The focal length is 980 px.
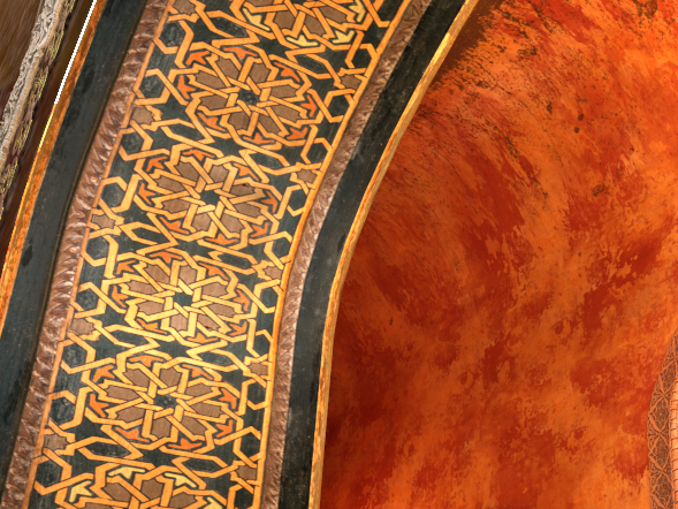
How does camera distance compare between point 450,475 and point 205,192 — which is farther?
point 450,475

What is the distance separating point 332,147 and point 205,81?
1.68ft

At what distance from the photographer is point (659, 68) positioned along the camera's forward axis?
5.29m

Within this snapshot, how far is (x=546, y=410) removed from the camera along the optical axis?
587 centimetres

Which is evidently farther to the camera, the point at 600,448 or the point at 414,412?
the point at 414,412

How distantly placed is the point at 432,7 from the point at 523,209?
9.30 ft

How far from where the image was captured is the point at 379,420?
25.2 feet

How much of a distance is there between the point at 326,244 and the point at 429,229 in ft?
10.3

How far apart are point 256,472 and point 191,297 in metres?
0.67

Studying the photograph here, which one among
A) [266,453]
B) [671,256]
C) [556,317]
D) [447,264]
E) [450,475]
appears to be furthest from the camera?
[447,264]

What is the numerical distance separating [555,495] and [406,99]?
280 cm

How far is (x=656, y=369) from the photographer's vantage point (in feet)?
16.8

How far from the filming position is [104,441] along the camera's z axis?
336cm

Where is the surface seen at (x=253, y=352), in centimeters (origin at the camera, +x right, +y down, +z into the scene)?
(-29, 36, 375)

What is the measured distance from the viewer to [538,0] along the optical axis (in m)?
5.36

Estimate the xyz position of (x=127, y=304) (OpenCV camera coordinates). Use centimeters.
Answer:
(-69, 18, 360)

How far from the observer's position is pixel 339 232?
399 cm

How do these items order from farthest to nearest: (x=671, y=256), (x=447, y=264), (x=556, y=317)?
(x=447, y=264) > (x=556, y=317) > (x=671, y=256)

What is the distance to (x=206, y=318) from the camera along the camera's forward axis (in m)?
3.72

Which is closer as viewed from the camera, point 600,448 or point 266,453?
point 266,453

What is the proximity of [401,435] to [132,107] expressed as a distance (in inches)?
169

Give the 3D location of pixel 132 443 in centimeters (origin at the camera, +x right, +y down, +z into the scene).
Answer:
(-64, 62, 340)

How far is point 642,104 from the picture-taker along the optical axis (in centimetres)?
544
